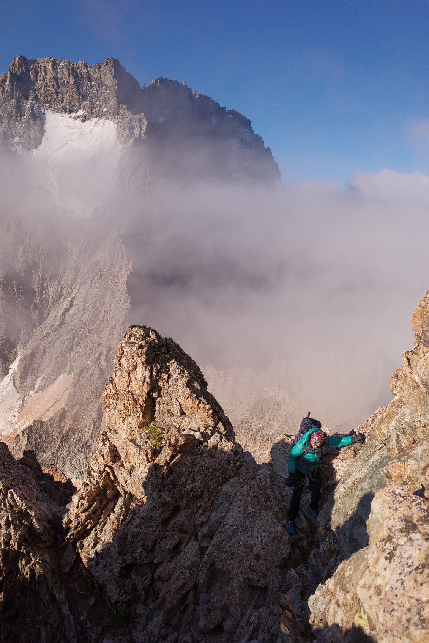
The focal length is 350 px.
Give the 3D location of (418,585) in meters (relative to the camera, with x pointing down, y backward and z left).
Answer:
(3.49, -4.68, -2.70)

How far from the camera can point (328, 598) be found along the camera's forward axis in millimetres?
6309

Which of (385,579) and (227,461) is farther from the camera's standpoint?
(227,461)

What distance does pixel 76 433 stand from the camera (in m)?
71.9

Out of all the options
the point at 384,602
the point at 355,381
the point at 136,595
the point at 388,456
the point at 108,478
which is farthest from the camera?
the point at 355,381

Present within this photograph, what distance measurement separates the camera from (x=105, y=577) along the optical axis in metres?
10.9

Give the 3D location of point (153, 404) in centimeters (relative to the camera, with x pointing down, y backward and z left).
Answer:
(321, -1370, 238)

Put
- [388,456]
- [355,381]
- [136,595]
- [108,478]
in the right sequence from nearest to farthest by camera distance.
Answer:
[388,456] → [136,595] → [108,478] → [355,381]

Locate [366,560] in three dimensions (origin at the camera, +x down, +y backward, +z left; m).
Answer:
(3.90, -5.77, -2.49)

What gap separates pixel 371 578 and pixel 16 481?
39.1ft

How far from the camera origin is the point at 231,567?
31.2 ft

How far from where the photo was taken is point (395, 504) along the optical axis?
223 inches

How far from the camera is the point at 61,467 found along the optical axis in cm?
6531

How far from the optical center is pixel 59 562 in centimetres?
1127

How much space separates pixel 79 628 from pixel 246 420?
6280 centimetres

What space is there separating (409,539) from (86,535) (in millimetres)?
11012

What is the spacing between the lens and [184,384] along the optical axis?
13531 millimetres

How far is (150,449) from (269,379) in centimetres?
6803

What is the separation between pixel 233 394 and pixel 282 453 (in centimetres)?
6228

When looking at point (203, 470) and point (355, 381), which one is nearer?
point (203, 470)

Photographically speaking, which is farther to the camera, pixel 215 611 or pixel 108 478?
pixel 108 478

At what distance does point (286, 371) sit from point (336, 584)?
2951 inches

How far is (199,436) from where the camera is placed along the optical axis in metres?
12.4
